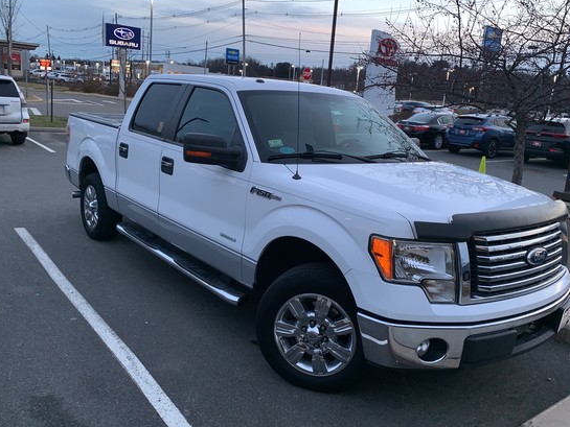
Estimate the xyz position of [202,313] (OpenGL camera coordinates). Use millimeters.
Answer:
(-711, -865, -4671)

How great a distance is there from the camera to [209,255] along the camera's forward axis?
4.29 meters

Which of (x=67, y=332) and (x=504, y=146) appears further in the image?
(x=504, y=146)

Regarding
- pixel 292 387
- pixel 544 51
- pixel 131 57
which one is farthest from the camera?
pixel 131 57

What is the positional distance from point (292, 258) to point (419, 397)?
1259 millimetres

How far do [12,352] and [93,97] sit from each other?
147 ft

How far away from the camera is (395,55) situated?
21.7 ft

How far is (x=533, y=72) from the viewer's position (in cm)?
589

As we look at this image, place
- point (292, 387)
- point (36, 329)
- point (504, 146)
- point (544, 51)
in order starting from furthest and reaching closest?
1. point (504, 146)
2. point (544, 51)
3. point (36, 329)
4. point (292, 387)

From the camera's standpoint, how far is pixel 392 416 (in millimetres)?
3321

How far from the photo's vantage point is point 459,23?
5988 millimetres

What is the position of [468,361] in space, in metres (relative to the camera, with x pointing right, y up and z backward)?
(1.01, -0.82, -2.95)

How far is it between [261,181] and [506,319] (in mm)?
1778

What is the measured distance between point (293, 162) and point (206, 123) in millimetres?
1096

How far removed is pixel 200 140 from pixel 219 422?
1.81 m

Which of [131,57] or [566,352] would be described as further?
[131,57]

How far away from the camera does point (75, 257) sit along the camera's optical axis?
5918mm

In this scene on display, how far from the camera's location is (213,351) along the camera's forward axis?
13.2ft

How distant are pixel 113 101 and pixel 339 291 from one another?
41523 mm

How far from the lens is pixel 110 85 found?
5347cm

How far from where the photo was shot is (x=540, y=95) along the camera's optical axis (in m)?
5.83

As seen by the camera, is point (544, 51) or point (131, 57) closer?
point (544, 51)

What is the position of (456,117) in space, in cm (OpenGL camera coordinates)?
(690, 387, -2171)
